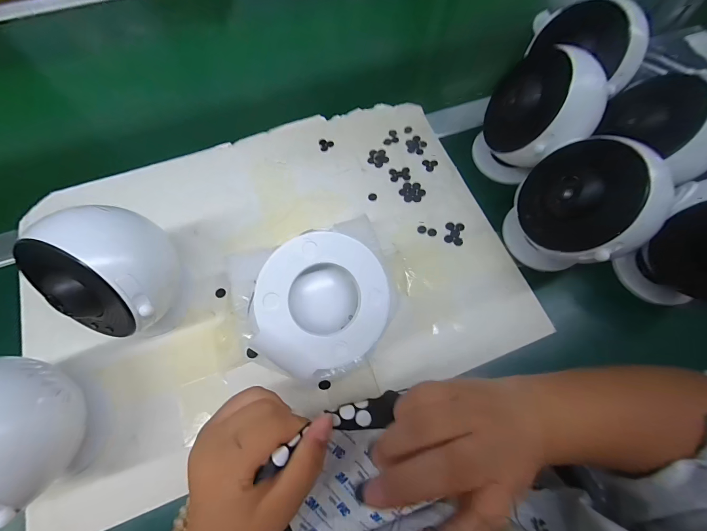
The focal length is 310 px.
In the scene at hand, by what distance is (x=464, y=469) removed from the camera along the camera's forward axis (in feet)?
0.428

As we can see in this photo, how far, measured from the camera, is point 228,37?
1.012 meters

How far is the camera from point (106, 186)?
34.3cm

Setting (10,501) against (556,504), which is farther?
(556,504)

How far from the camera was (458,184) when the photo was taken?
1.215 feet

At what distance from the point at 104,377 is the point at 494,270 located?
38.7 centimetres

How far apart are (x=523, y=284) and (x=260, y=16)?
1185 mm

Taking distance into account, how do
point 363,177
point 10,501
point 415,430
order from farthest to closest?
point 363,177 → point 10,501 → point 415,430

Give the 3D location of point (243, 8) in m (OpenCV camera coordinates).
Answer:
(-0.349, -0.814, 0.974)

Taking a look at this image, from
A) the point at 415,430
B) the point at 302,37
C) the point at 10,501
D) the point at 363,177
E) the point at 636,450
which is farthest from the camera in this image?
the point at 302,37

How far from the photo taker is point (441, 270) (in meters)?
0.327

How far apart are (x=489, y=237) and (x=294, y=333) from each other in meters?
0.251

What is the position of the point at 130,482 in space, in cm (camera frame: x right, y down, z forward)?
(-19.4, 18.8, 26.7)

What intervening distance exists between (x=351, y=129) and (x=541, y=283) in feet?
0.985

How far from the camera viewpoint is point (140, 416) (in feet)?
0.929

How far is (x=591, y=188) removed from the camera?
9.74 inches

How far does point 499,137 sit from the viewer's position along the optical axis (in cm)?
32.6

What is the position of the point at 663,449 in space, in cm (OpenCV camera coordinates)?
(21.9, 12.9, 21.7)

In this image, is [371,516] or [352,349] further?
[371,516]

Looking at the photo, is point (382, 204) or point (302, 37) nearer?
point (382, 204)

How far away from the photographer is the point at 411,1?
0.935 m

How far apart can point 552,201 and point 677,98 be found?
0.152m
